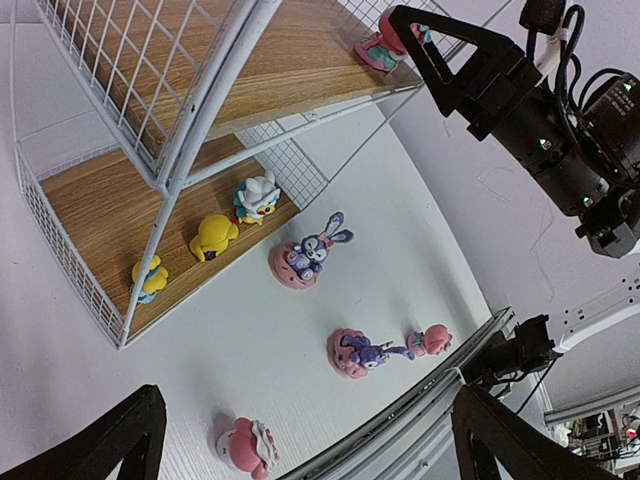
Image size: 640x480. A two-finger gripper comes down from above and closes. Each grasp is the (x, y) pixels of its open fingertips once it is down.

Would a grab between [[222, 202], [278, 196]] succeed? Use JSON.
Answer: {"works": true}

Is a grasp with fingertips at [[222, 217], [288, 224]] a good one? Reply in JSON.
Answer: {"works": false, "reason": "slips"}

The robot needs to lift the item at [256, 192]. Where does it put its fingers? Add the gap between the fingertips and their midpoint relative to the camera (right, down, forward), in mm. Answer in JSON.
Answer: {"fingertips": [[230, 182], [277, 218]], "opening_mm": 68, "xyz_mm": [-64, -39, 385]}

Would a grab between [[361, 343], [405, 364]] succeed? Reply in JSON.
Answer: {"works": true}

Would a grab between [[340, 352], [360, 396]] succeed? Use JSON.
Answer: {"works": false, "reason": "slips"}

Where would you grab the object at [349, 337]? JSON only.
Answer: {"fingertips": [[375, 323], [397, 378]]}

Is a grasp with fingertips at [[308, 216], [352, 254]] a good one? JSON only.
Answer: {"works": true}

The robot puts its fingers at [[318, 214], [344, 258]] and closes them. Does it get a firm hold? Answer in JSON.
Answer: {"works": true}

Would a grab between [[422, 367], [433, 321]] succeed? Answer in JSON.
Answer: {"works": true}

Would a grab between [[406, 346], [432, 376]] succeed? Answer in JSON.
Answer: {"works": false, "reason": "misses"}

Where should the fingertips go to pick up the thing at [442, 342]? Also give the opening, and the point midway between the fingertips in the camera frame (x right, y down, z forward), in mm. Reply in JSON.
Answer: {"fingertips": [[416, 326], [440, 356]], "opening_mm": 66, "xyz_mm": [178, 161, 471]}

